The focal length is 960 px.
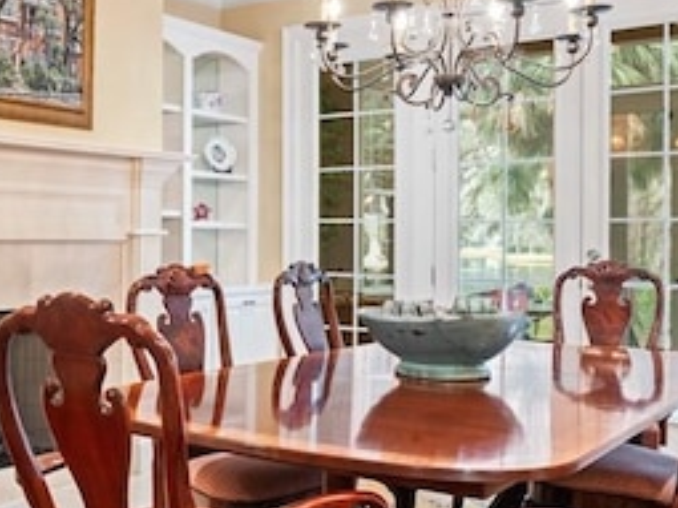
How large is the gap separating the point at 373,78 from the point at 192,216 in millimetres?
1396

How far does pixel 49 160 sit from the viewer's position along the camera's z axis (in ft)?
12.9

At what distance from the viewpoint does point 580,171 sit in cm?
533

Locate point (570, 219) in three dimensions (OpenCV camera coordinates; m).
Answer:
(1.17, -0.19, 5.35)

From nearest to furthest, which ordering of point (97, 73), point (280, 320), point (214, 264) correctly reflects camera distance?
point (280, 320), point (97, 73), point (214, 264)

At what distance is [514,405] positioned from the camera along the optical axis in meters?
2.48

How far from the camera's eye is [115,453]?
5.24 ft

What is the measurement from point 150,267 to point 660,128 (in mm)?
2641

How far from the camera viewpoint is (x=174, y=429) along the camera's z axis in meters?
1.56

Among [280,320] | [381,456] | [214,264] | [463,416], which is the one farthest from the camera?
[214,264]

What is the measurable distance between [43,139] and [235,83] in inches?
97.6

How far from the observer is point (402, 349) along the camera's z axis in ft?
8.94

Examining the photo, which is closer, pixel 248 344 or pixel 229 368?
pixel 229 368

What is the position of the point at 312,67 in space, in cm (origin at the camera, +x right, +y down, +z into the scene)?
(-18, -118, 615)

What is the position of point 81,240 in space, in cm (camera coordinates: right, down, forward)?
(-115, -6, 418)

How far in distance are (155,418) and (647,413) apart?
117 cm

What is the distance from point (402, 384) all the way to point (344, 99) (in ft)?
11.8

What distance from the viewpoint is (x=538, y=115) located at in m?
5.45

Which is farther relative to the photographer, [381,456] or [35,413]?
[35,413]

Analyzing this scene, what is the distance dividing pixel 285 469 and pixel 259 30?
403cm

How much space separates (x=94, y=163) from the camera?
4.19 meters

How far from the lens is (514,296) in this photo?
4506 millimetres

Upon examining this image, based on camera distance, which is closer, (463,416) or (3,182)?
(463,416)
